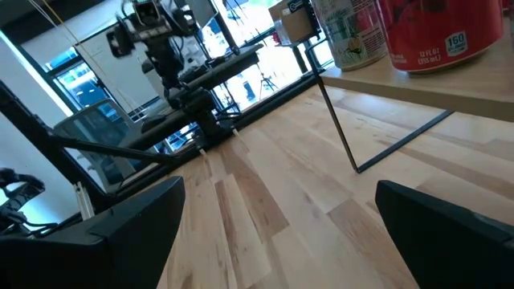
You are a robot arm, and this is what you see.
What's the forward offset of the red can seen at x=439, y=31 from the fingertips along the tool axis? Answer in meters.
I'd say 0.081 meters.

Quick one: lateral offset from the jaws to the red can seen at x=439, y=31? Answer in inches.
That's 4.0 inches right.

